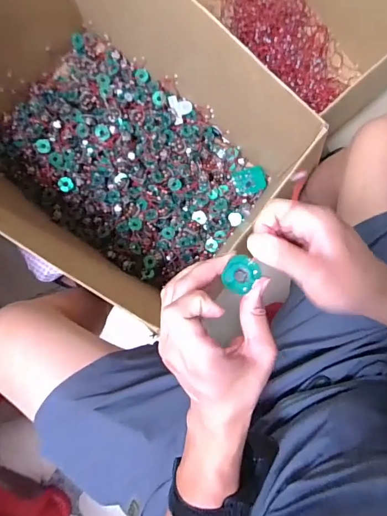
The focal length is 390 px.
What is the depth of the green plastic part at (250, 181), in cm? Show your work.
Endpoints: (232, 179), (267, 179)
Physical size: about 9.5 cm
Apparent size = 267 - 232 = 35 px
Depth = focal length * physical size / apparent size = 390 * 9.5 / 35 = 105.9 cm
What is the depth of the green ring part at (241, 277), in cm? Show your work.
Endpoints: (251, 258), (229, 291)
Physical size: about 3.2 cm
Apparent size = sqrt((251 - 229)^2 + (291 - 258)^2) = 40 px
Depth = focal length * physical size / apparent size = 390 * 3.2 / 40 = 31.2 cm
